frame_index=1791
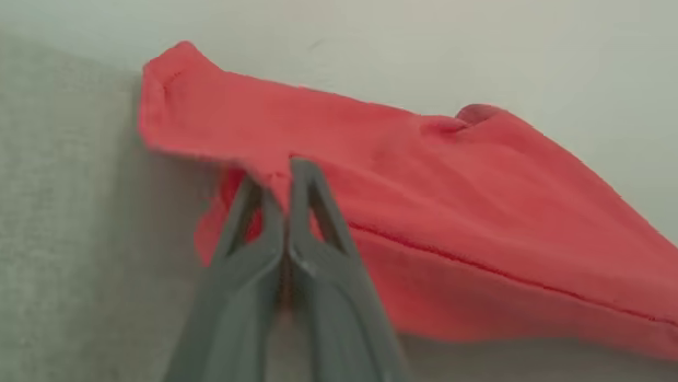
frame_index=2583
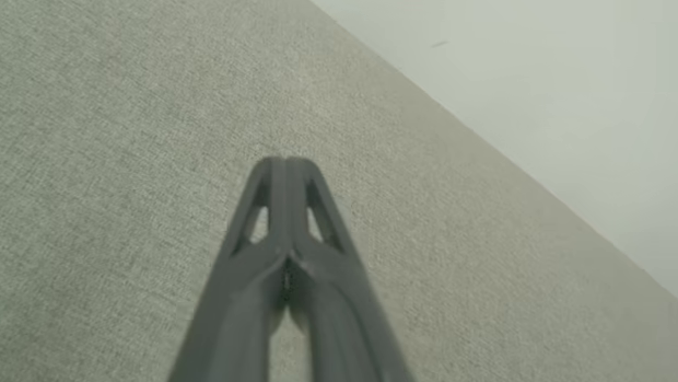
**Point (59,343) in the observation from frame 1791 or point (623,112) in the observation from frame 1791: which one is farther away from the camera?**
point (623,112) in the observation from frame 1791

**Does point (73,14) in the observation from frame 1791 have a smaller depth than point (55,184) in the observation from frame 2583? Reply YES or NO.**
NO

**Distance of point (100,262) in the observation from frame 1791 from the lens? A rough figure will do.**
15 cm

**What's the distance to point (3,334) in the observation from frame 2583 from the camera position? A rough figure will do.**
14 cm

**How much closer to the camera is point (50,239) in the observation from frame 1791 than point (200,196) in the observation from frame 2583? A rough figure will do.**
7 cm

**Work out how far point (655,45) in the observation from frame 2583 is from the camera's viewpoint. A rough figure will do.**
68 cm

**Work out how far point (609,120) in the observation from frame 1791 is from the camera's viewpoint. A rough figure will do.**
65 cm

